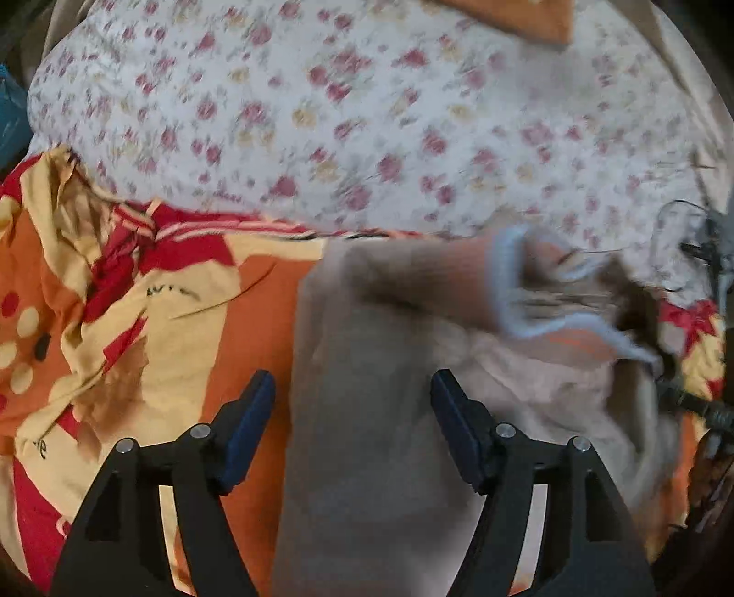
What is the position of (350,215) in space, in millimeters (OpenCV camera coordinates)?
(-3, -92, 299)

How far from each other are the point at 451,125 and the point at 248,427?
1.069ft

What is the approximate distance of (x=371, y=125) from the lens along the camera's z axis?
0.837 feet

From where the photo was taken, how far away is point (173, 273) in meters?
0.237

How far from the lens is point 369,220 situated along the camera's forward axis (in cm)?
30.2

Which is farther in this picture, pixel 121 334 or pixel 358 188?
pixel 358 188

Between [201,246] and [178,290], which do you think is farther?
[201,246]

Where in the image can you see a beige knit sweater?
(367, 436)

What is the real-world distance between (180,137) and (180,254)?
14.4 cm

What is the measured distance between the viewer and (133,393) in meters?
0.149

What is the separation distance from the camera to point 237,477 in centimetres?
6.8

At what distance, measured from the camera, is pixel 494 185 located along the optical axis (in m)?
0.278

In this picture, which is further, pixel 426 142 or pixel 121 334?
pixel 426 142

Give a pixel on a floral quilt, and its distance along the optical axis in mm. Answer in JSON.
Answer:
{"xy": [367, 115], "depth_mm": 252}

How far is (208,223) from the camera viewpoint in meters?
0.286

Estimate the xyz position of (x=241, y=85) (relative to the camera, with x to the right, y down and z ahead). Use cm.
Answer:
(-12.6, -24.2, 23.3)

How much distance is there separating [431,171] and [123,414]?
14.11 inches

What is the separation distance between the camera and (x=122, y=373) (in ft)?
0.505

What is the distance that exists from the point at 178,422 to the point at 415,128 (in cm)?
34.1
